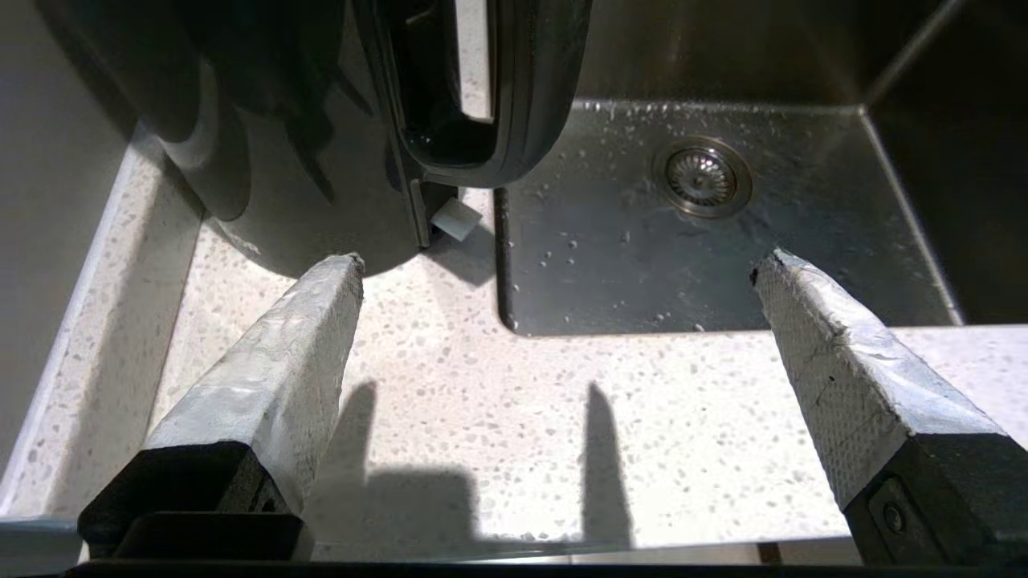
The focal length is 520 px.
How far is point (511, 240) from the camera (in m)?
0.54
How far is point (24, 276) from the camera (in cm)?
18.9
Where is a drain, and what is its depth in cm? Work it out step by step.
Location: (701, 171)
Endpoints: (679, 140), (730, 213)
Size in the image = √((730 − 679)² + (213 − 140)²) = 89 px
Real size ≈ 10.6 cm
Distance from the camera = focal length × real size / size in the image = 520 × 10.6 / 89 = 61.9 cm
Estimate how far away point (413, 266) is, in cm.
27.3
